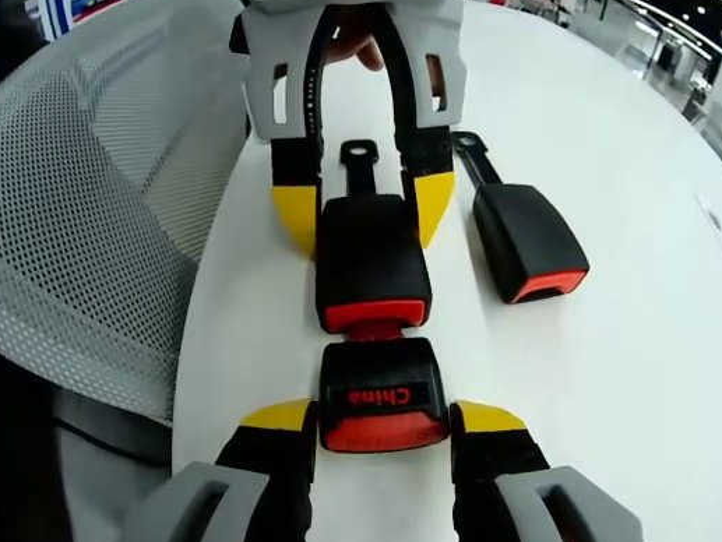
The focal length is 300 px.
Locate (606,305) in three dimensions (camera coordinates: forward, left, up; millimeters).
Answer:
(147, -163, -25)

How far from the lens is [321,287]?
0.13 meters

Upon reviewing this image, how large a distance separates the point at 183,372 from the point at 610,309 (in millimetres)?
266

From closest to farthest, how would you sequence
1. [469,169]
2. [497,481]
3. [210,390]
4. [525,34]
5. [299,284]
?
1. [497,481]
2. [210,390]
3. [299,284]
4. [469,169]
5. [525,34]

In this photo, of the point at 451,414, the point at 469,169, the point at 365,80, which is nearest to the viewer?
the point at 451,414

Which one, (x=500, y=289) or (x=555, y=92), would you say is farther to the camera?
(x=555, y=92)

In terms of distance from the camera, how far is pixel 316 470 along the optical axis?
11.3cm

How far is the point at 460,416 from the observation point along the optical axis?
9.2 cm

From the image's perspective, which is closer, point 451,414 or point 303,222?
point 451,414

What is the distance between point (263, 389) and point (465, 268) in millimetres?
128

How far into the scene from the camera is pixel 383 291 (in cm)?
12.5

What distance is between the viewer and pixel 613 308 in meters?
0.14

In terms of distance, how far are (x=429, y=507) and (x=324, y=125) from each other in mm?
287

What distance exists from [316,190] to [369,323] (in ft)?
0.22

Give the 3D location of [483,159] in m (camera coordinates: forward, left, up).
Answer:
(0.206, -0.096, 0.086)

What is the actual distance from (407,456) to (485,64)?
1.581 ft

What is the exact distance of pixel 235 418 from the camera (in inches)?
4.94

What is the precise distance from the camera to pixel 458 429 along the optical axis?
8.5 centimetres

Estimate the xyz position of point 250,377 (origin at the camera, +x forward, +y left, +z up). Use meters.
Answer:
(0.136, 0.056, -0.054)

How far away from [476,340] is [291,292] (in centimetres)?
10.3

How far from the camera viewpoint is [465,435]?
7.9 cm

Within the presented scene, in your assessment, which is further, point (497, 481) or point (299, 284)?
point (299, 284)

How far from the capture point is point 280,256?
0.567ft
